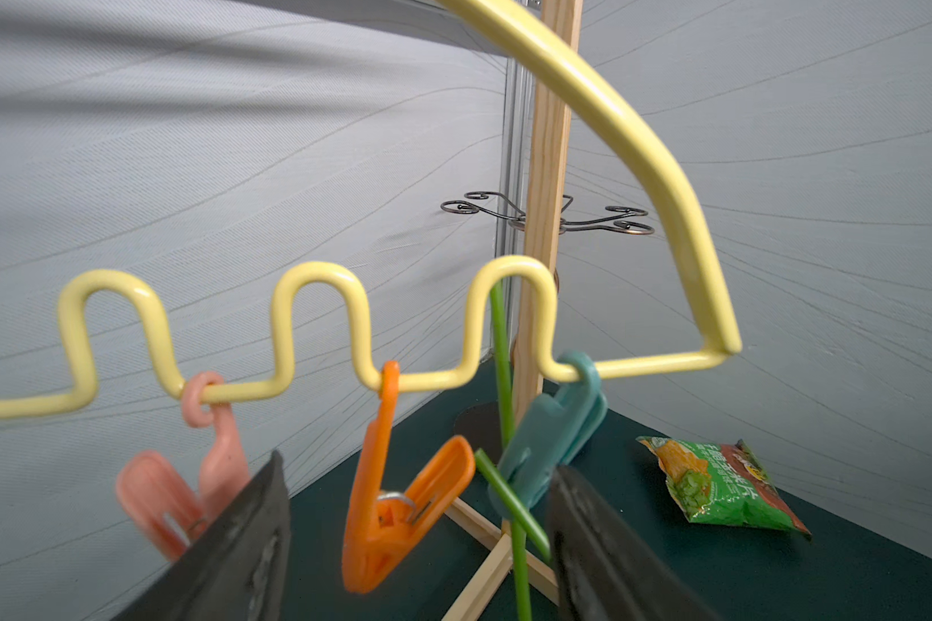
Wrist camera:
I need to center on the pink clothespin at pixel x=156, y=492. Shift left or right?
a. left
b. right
a.
